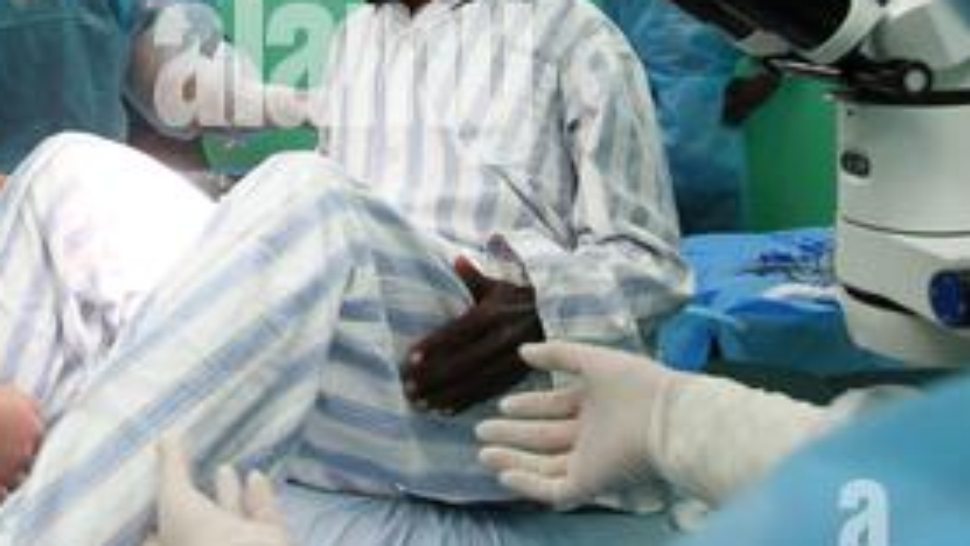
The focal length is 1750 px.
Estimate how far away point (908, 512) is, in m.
0.913
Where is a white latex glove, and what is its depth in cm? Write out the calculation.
Position in the image: (642, 432)
Edge pixels: (481, 432), (849, 414)
Apparent size = √((849 - 481)² + (432 - 414)²) = 368 px
Physical size ≈ 29.6 cm
Distance = focal length × physical size / apparent size = 1750 × 29.6 / 368 = 140.8 cm
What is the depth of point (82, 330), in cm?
151.2
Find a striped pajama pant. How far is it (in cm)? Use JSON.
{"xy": [180, 362], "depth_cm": 136.9}
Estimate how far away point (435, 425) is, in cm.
158.9
